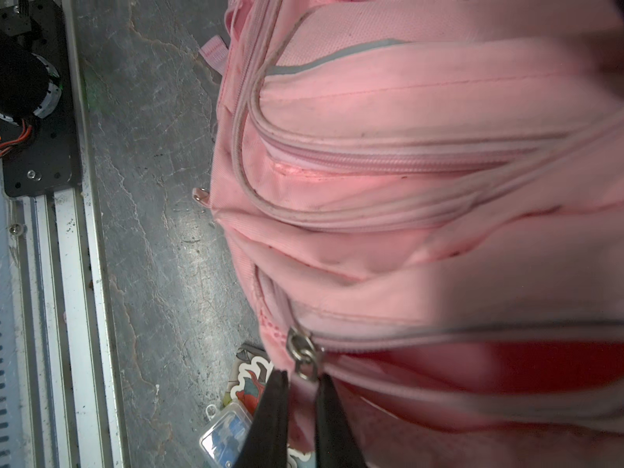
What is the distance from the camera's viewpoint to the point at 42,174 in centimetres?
25.0

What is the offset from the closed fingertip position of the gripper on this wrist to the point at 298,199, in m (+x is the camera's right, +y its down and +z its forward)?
(-0.002, -0.066, 0.033)

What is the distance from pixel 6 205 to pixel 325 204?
342mm

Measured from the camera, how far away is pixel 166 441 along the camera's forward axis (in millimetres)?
231

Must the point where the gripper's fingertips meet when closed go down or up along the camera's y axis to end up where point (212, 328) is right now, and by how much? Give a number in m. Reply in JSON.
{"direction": "down", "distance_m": 0.033}

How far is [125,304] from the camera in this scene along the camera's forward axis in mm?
245

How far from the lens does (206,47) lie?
10.80 inches

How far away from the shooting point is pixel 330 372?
0.329 feet

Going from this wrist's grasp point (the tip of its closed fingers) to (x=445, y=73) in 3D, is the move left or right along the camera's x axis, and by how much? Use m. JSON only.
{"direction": "right", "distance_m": 0.062}

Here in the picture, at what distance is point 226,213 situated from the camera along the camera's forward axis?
0.133 metres

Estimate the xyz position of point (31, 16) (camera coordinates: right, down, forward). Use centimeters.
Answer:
(-30.2, -22.0, 26.9)

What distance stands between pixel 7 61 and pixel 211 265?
242mm

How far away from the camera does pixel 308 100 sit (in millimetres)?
137

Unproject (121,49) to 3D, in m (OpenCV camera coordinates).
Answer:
(-0.208, -0.188, 0.276)

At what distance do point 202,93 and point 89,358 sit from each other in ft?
0.878

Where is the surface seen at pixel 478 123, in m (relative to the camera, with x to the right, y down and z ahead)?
(0.065, -0.041, 0.106)

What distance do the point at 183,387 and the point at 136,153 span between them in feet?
0.724

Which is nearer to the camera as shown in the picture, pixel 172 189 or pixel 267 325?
pixel 267 325

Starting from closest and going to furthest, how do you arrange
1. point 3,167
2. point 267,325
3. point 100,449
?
point 267,325 < point 100,449 < point 3,167

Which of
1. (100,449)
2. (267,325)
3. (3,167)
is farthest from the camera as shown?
(3,167)

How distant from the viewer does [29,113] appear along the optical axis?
9.71 inches

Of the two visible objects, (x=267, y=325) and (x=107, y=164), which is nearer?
(x=267, y=325)

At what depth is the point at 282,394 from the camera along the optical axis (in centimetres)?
7.9

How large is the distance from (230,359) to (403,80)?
241 millimetres

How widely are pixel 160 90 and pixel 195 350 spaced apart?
25.1 centimetres

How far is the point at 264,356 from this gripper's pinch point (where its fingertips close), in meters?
0.155
